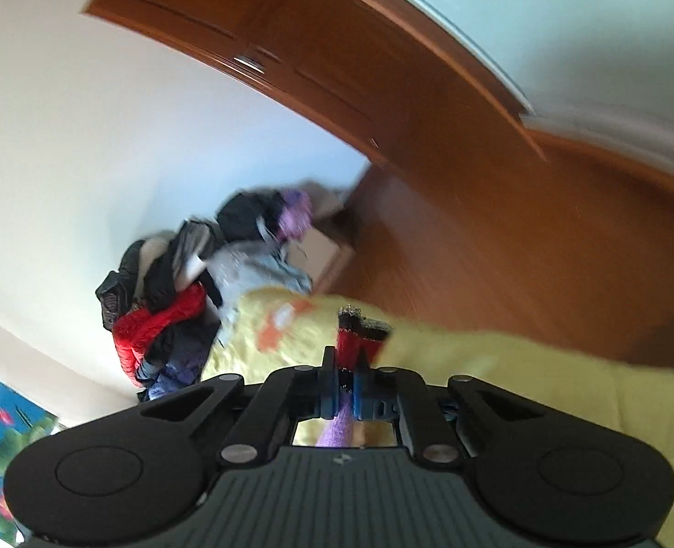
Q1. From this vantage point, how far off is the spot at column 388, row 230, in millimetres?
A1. approximately 1590 millimetres

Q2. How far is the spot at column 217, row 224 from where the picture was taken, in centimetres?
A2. approximately 189.5 centimetres

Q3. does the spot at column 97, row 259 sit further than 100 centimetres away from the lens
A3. yes

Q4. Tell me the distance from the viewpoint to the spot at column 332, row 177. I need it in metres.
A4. approximately 1.866 metres

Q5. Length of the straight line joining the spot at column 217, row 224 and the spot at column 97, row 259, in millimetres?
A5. approximately 895 millimetres

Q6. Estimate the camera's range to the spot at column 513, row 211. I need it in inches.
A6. approximately 39.5 inches

